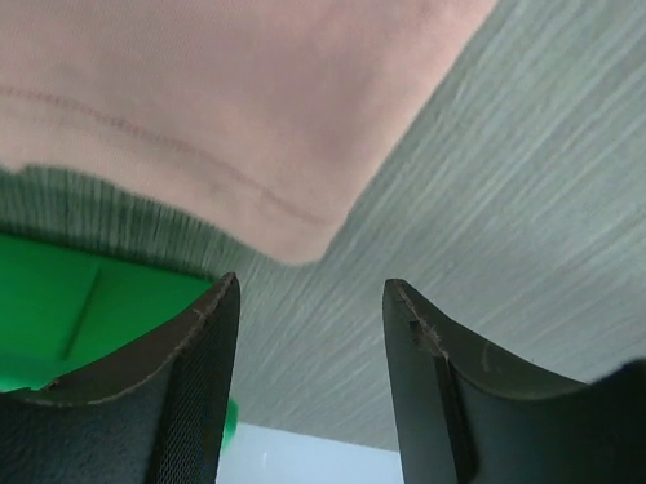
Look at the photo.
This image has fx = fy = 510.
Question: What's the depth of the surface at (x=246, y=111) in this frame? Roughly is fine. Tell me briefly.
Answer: 14 centimeters, roughly.

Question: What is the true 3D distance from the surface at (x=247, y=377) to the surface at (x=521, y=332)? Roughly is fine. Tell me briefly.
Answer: Approximately 16 centimeters.

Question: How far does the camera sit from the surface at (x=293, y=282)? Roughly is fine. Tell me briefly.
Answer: 21 centimeters from the camera.

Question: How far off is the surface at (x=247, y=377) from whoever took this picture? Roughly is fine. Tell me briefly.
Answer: Around 30 centimeters.

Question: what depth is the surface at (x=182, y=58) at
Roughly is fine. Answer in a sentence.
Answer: Its depth is about 13 centimeters.

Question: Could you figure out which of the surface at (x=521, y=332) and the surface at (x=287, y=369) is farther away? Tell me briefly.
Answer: The surface at (x=287, y=369).

